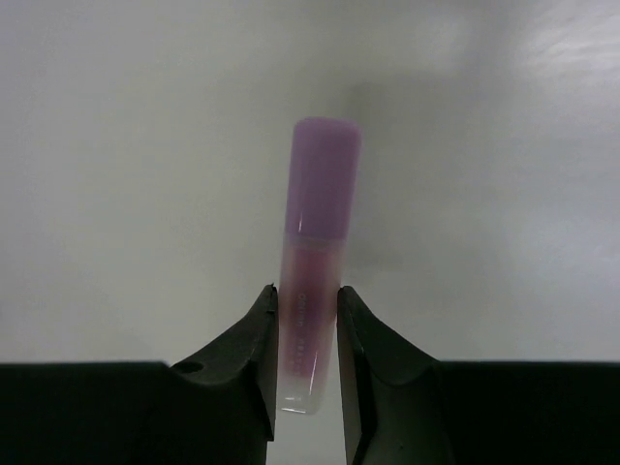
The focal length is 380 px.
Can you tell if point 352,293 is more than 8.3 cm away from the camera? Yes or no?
yes

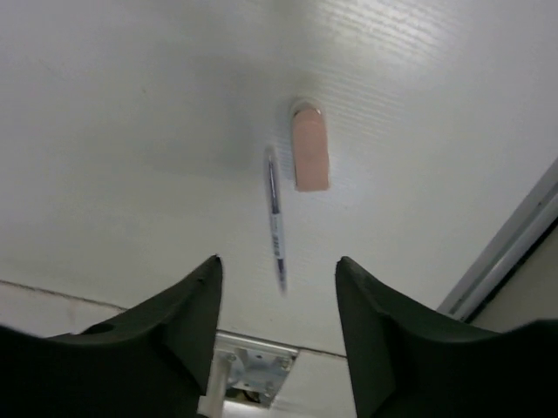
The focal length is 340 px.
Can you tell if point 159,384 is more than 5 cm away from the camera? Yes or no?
yes

